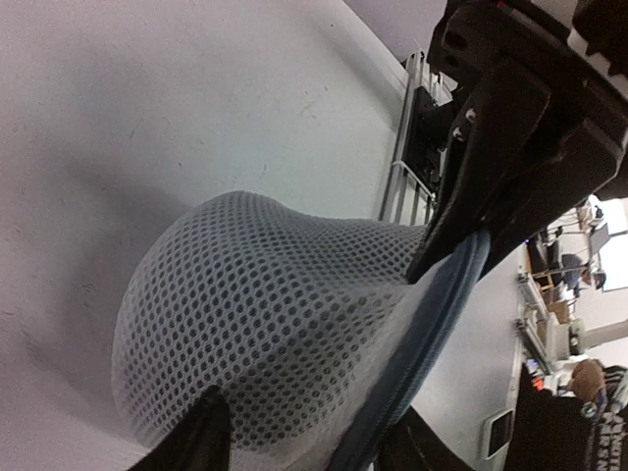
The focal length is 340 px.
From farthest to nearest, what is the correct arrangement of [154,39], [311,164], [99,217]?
[311,164], [154,39], [99,217]

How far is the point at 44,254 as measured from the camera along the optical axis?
0.16 m

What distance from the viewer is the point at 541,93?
0.247 feet

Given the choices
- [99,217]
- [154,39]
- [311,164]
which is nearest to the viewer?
[99,217]

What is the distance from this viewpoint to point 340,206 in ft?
1.12

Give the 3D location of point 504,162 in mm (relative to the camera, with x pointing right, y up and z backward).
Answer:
(58, 20, -85)

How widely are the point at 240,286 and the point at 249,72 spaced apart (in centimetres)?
26.1

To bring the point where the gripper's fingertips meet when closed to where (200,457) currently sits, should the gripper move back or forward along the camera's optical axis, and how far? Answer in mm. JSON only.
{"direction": "back", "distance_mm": 26}

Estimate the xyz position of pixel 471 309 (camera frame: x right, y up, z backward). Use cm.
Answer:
(26.7, -12.7, -48.6)

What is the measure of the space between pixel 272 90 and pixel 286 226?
0.739 feet

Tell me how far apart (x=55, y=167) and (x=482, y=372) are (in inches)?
24.79

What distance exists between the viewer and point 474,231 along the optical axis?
9.3 cm

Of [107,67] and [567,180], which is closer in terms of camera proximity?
[567,180]

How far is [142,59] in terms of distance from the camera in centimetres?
22.9

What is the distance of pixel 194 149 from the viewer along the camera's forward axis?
24.8 centimetres

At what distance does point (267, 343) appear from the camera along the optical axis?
10.1 cm

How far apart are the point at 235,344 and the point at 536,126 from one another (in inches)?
4.54

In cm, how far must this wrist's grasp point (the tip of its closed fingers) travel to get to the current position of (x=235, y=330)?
3.2

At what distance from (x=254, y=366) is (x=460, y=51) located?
0.409 feet

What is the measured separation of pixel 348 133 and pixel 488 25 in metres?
0.30

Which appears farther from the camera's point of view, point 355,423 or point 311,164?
point 311,164

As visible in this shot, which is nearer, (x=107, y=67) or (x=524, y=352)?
(x=107, y=67)

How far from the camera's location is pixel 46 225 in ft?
0.55

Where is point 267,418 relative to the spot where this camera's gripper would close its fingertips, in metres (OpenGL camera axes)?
(-0.011, -0.006, 0.000)

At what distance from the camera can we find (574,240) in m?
2.25

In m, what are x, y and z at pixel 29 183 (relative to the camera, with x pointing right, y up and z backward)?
(-0.177, 0.030, -0.163)

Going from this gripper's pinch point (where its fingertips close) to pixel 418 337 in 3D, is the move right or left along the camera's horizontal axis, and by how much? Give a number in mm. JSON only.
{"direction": "right", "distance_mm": 28}
